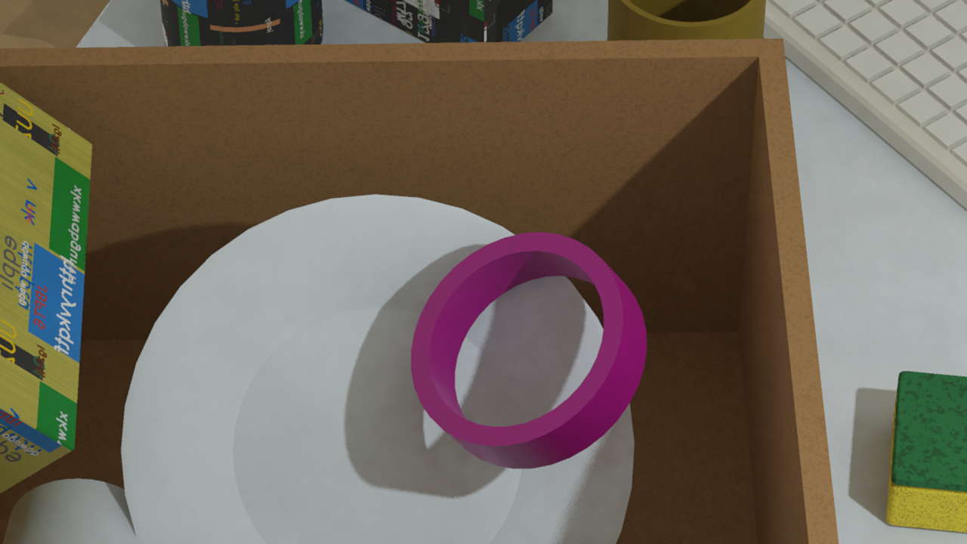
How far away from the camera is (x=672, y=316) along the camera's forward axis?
152.1 cm

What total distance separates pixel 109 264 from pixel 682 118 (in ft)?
0.855

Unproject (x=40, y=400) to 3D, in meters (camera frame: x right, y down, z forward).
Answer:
(-0.169, 0.049, 1.306)

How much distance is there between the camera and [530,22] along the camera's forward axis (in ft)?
5.463

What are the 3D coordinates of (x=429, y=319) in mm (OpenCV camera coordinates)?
(-22, 19, 1373)

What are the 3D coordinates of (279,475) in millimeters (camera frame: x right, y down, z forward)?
(-83, 83, 1390)

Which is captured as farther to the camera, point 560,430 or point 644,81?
point 644,81

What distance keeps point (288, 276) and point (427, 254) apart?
5.8 cm

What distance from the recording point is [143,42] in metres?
1.667

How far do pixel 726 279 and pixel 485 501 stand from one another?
178 millimetres

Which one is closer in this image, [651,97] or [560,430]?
[560,430]

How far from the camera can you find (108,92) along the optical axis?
4.652 ft

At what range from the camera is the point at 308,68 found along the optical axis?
4.624ft

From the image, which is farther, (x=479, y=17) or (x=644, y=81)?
(x=479, y=17)

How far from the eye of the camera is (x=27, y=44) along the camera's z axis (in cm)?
256.4

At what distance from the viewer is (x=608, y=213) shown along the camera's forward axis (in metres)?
1.473

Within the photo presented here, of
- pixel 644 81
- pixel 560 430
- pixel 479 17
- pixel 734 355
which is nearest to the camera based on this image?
pixel 560 430

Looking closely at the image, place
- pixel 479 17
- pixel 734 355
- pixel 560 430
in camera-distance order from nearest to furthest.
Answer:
1. pixel 560 430
2. pixel 734 355
3. pixel 479 17

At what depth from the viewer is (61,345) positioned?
1332mm

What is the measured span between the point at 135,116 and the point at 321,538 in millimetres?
195

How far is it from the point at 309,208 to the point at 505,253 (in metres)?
0.085

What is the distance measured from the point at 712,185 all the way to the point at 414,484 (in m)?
0.190

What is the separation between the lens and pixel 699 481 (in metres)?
1.469
